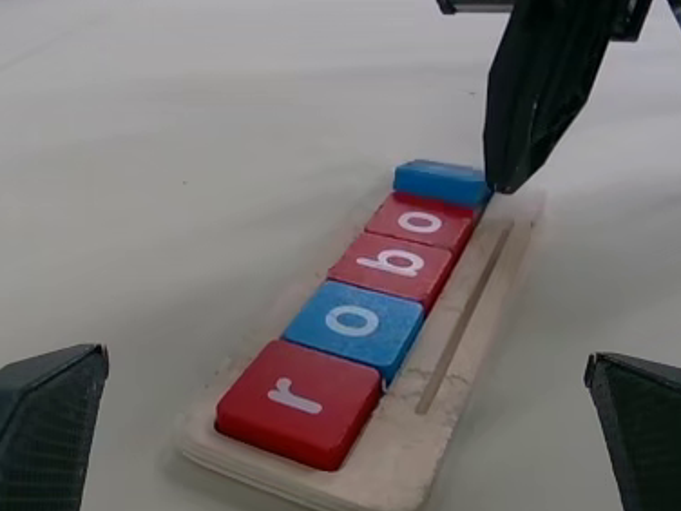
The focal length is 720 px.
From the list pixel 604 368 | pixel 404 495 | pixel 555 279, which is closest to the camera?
pixel 604 368

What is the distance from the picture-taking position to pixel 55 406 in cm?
7.7

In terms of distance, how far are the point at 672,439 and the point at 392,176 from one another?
0.194 metres

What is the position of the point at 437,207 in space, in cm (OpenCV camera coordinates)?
(3.0, -1.5, 22.9)

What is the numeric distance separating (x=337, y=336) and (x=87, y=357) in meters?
0.089

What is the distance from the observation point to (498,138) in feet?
0.754

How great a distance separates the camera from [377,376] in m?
0.161

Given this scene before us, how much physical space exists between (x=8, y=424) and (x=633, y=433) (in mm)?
74

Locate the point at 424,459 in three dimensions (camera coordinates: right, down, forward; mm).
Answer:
(17, 42, 146)

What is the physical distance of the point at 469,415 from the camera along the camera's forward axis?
0.167m

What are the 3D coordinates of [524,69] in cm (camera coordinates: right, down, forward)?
(5.5, -5.5, 22.2)

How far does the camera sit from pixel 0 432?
0.065 meters

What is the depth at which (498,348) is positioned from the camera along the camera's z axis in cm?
19.0

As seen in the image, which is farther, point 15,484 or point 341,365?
point 341,365

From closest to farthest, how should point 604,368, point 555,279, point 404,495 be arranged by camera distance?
1. point 604,368
2. point 404,495
3. point 555,279

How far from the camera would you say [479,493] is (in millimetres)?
146

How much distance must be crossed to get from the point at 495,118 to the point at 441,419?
0.362 ft

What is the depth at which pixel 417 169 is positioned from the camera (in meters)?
0.237

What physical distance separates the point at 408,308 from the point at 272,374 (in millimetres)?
43

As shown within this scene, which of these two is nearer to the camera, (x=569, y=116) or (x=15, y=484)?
(x=15, y=484)

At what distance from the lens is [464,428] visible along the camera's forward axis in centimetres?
16.3

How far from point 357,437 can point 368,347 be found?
2.6cm
